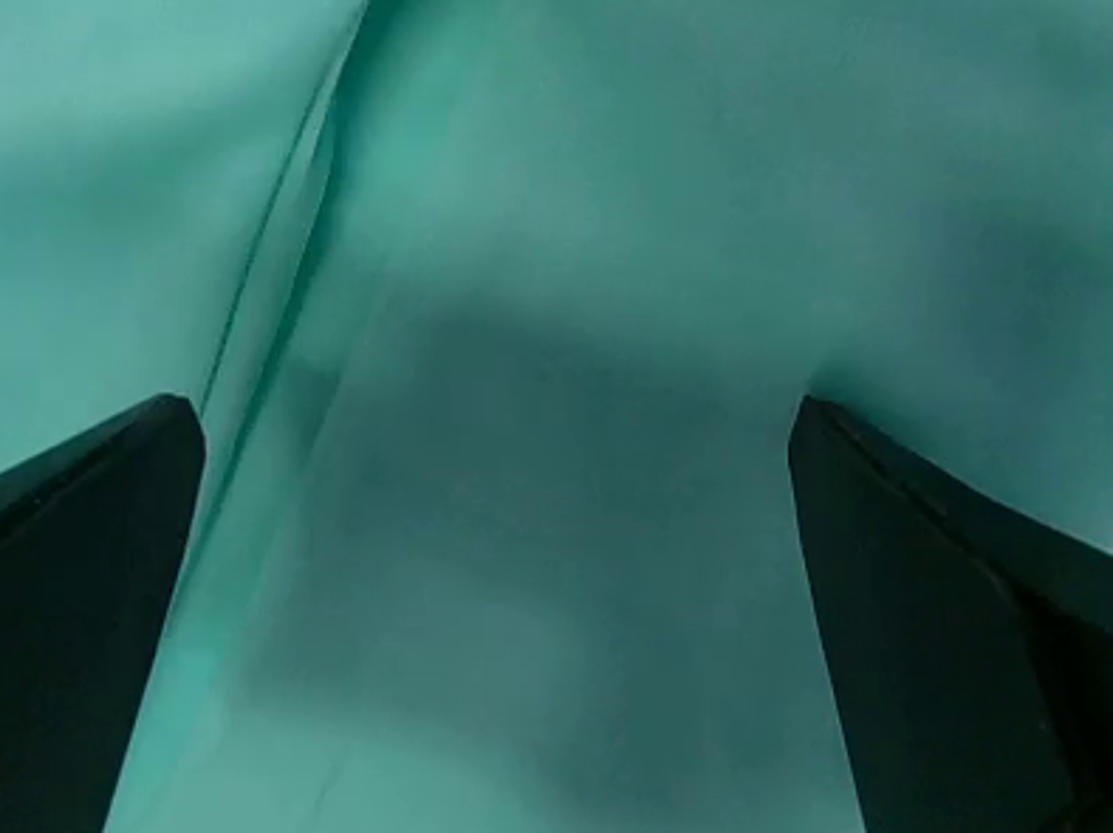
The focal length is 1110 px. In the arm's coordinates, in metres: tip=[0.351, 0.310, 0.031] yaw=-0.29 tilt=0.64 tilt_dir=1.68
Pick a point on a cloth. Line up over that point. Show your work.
Cloth: at (569, 176)
Going straight down, the gripper lands at: (527, 387)
Gap right in the image ≈ 0.006 m
Gap up in the image ≈ 0.032 m
Image right, in the arm's axes = (cos(yaw), sin(yaw)) = (cos(-0.29), sin(-0.29)) = (0.958, -0.286)
Image up, in the arm's axes = (-sin(yaw), cos(yaw)) = (0.286, 0.958)
Move = gap right × image right + gap up × image up = 0.006 × (0.958, -0.286) + 0.032 × (0.286, 0.958) = (0.015, 0.029) m
Target = tip + move = (0.351, 0.310) + (0.015, 0.029) = (0.366, 0.339) m
Length of the move = √(0.015² + 0.029²) = 0.033 m
Lined up already (within 0.02 m)? 0.033 ≥ 0.02, so no
